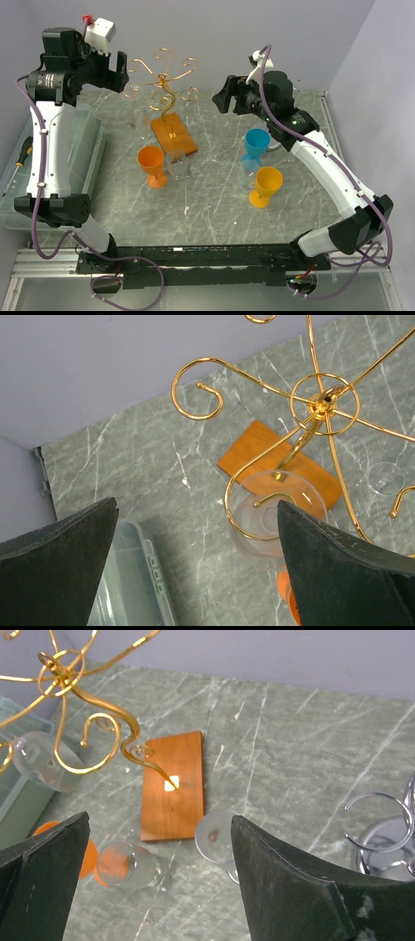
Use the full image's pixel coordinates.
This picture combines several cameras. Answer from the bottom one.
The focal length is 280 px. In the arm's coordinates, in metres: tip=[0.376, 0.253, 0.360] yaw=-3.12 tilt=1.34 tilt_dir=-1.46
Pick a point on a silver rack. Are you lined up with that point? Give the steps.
Silver rack: pixel (401, 824)
Spot straight below the gripper: (248, 885)
Gap right in the picture ≈ 0.217 m
Gap up in the picture ≈ 0.068 m
Picture right, in the arm's axes = (cos(yaw), sin(yaw)) = (cos(-3.12), sin(-3.12)) = (-1.000, -0.022)
Picture up, in the arm's axes = (-sin(yaw), cos(yaw)) = (0.022, -1.000)
Move = gap right × picture right + gap up × picture up = 0.217 × (-1.000, -0.022) + 0.068 × (0.022, -1.000) = (-0.216, -0.073) m
New position = tip + move = (0.376, 0.253) + (-0.216, -0.073) = (0.160, 0.180) m
Distance to move = √((-0.216)² + (-0.073)²) = 0.228 m
Lined up (within 0.02 m)? 0.228 ≥ 0.02, so no
